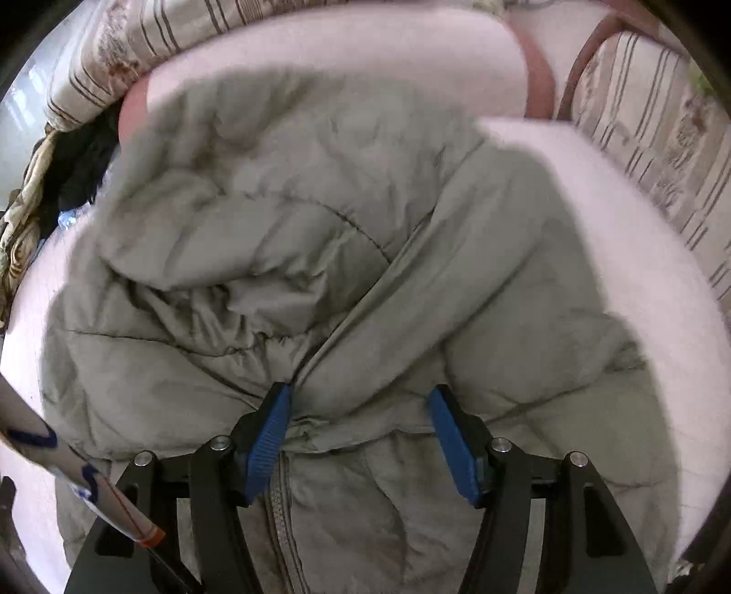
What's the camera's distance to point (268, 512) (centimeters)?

Point (268, 512) sits about 10.9 centimeters away.

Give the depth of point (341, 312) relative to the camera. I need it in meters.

Maybe 0.133 meters.

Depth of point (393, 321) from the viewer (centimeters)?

Point (393, 321) sits about 12.0 centimeters away.

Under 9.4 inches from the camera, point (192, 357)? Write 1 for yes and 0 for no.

1

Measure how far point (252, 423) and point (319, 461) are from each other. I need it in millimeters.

57 millimeters or so.

